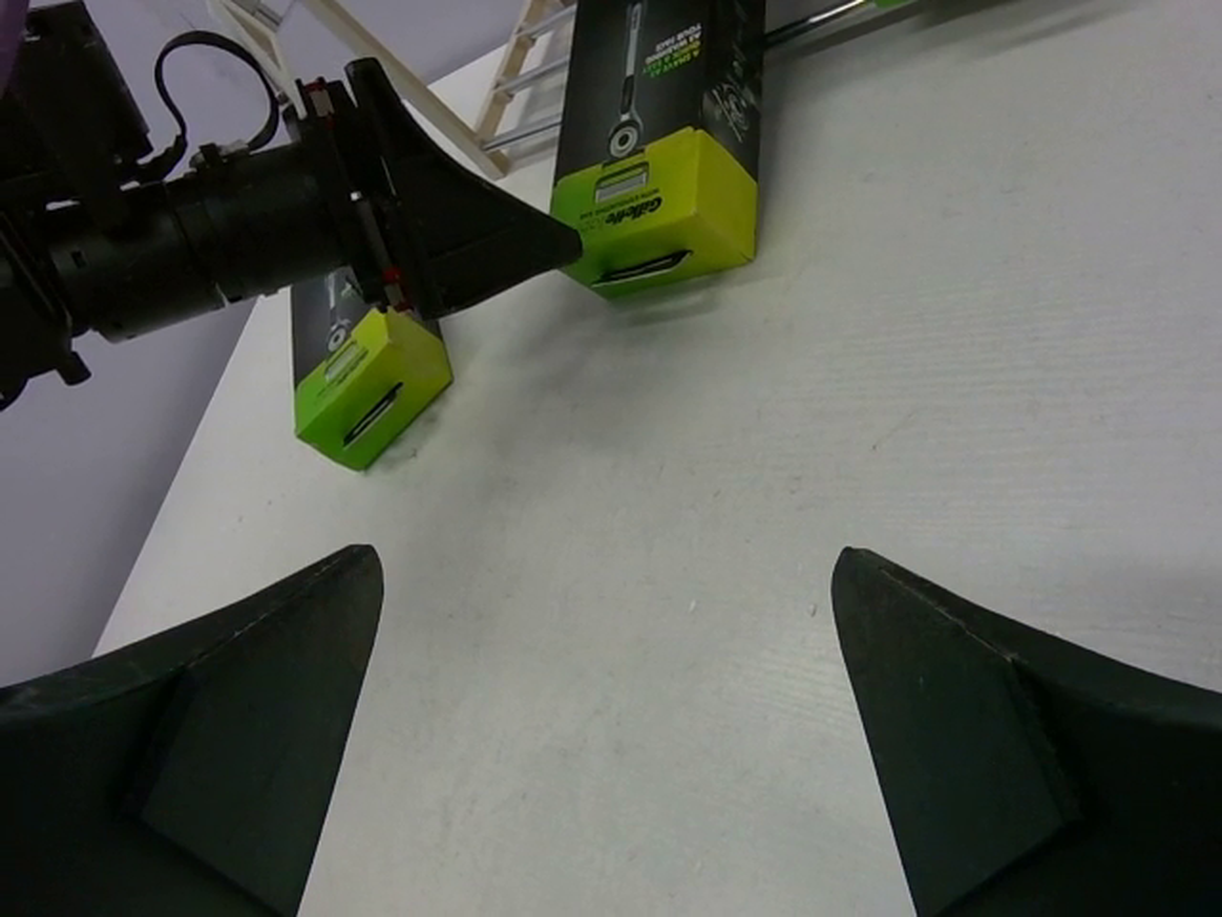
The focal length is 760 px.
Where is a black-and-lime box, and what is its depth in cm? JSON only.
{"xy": [659, 128], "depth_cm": 36.7}
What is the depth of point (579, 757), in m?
0.32
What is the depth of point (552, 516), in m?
0.39
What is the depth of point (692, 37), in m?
0.37
